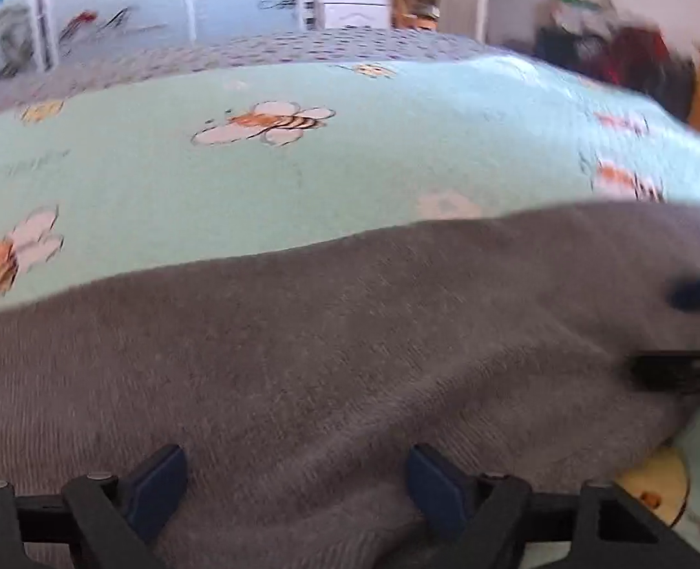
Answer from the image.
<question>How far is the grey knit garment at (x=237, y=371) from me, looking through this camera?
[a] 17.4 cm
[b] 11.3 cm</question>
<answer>[a] 17.4 cm</answer>
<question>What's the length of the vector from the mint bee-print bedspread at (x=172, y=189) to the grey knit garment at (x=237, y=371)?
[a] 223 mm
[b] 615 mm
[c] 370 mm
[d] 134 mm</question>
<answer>[a] 223 mm</answer>
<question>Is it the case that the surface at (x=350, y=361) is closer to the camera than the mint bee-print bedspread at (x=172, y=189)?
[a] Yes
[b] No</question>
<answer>[a] Yes</answer>
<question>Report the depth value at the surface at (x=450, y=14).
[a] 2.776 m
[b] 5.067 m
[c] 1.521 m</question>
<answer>[a] 2.776 m</answer>
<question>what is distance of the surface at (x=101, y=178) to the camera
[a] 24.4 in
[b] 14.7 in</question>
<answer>[b] 14.7 in</answer>
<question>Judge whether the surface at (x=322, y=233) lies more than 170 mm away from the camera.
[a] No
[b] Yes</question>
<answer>[b] Yes</answer>
